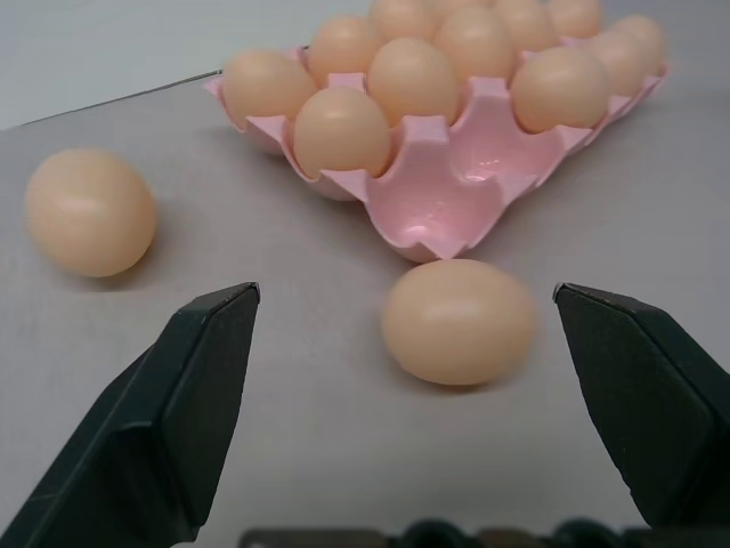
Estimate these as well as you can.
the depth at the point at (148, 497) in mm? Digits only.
62
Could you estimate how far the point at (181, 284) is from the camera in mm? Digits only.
153
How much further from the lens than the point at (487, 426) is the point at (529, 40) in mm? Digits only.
98
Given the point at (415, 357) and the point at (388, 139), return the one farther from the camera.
point at (388, 139)
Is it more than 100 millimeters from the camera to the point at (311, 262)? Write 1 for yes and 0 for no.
1
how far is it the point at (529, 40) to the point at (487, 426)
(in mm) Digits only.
197
